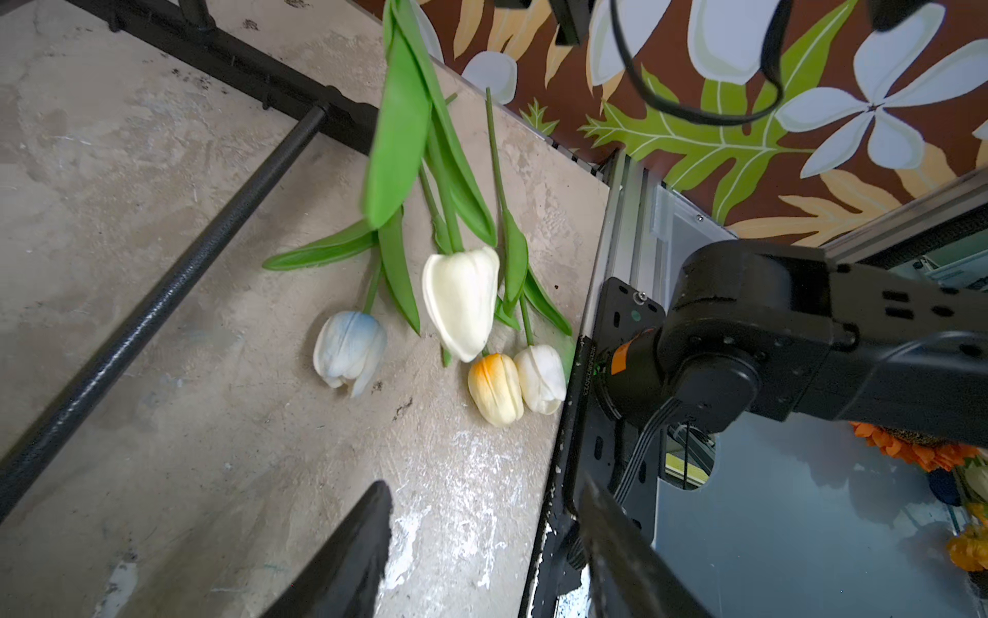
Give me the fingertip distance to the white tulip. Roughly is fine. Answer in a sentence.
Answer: The distance separating the white tulip from the fingertips is 3 in.
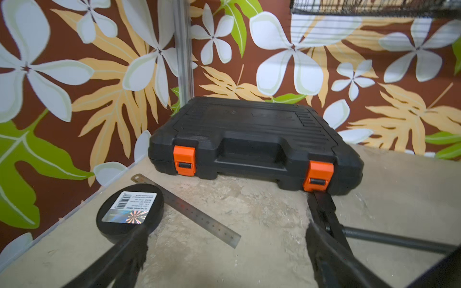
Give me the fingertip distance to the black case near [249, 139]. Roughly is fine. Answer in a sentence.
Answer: The distance separating the black case from the fingertips is 8 in.
